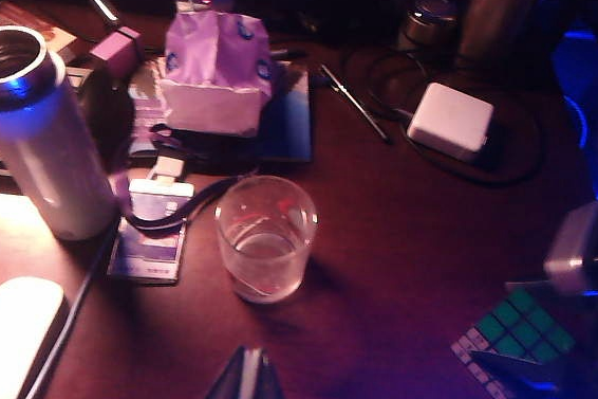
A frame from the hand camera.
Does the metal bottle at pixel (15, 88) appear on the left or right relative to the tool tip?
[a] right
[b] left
[b] left
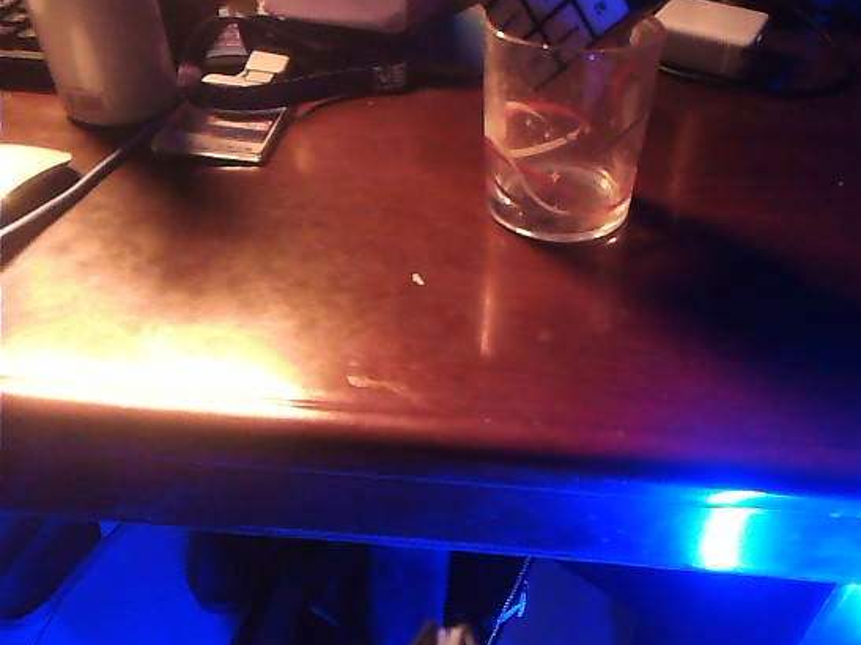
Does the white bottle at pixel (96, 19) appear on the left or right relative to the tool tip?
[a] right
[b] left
[b] left
